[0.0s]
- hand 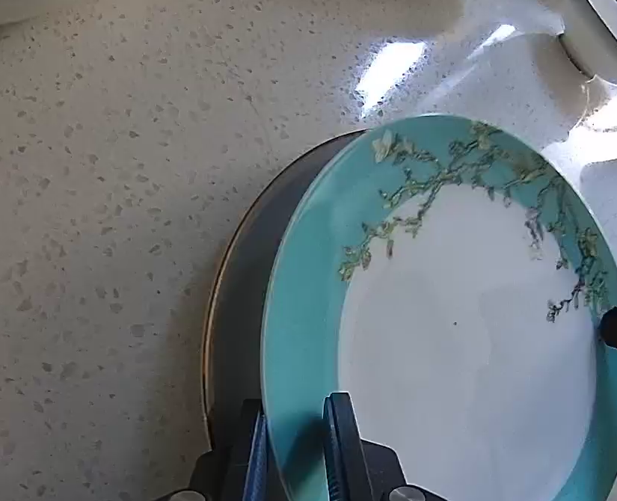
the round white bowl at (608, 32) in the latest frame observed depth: 32.3 centimeters.
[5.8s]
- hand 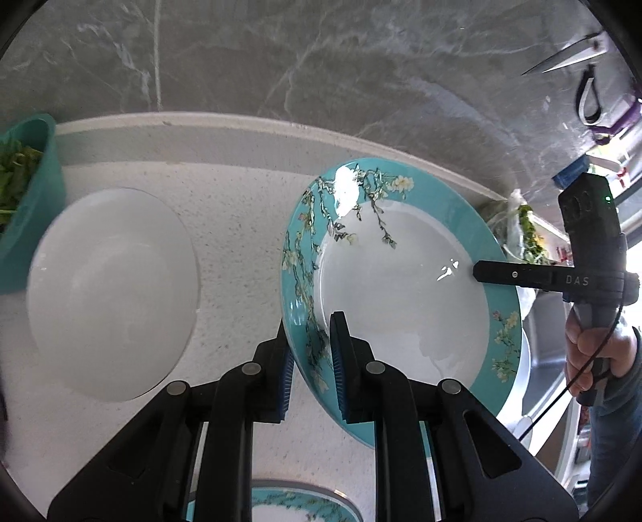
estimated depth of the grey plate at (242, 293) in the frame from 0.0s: 14.9 centimeters.
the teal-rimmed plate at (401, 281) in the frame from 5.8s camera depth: 16.7 centimeters.
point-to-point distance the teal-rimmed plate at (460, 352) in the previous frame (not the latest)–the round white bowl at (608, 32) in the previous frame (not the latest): 36.1 centimeters.
